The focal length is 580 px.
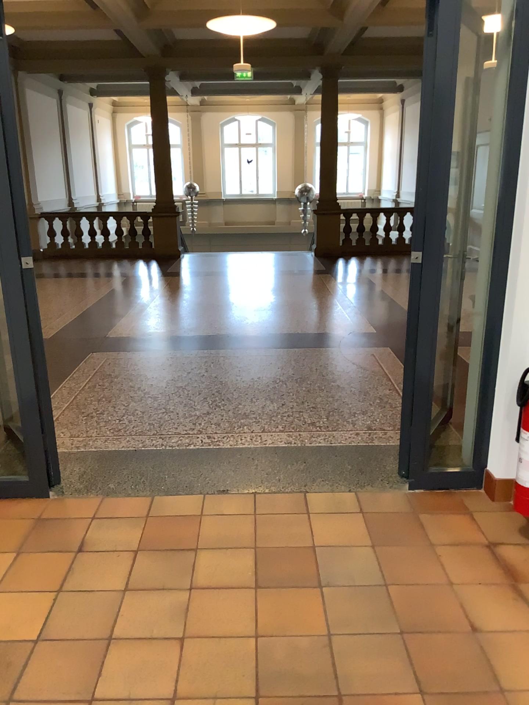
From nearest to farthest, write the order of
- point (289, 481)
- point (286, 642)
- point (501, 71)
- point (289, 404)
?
point (286, 642) < point (501, 71) < point (289, 481) < point (289, 404)

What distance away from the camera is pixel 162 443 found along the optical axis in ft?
11.5

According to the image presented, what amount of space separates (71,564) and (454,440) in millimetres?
2063

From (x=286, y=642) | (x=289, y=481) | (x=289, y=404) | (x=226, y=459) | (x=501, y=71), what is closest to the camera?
(x=286, y=642)

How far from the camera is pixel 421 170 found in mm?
2590

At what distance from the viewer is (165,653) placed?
6.42 feet

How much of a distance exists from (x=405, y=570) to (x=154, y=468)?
146 centimetres

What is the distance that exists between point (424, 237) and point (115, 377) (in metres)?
2.87

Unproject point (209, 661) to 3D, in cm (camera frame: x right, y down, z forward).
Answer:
(-18, 104, 193)

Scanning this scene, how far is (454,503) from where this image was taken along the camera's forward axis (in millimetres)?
2832

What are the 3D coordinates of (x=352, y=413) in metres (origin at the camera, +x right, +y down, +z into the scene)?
(0.60, 0.46, 3.95)

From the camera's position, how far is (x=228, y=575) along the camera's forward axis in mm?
2338

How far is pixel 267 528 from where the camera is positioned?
265 cm

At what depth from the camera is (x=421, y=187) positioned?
8.60 ft

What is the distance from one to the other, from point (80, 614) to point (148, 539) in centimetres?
48

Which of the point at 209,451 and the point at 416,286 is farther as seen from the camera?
the point at 209,451

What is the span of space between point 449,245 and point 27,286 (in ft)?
6.34

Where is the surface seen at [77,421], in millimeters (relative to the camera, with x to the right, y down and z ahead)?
(-1226, 504, 3848)

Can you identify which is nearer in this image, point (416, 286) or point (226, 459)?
point (416, 286)

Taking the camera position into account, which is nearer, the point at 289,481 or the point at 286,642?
the point at 286,642

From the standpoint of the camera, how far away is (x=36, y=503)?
2.85 metres

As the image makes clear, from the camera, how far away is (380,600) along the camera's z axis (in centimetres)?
219

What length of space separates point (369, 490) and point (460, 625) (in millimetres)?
944
